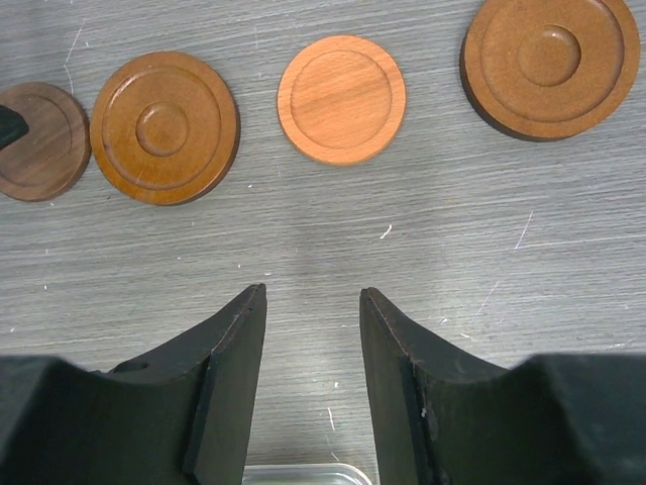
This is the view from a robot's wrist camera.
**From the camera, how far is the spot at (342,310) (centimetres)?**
28 centimetres.

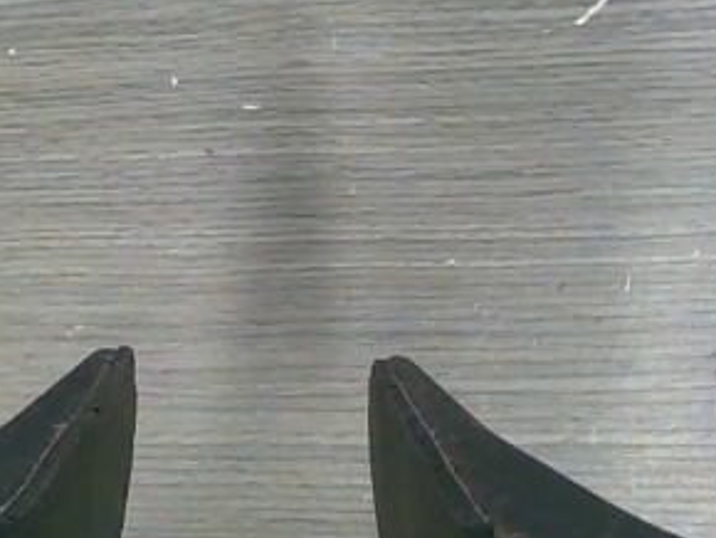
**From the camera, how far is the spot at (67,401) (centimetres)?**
11 centimetres.

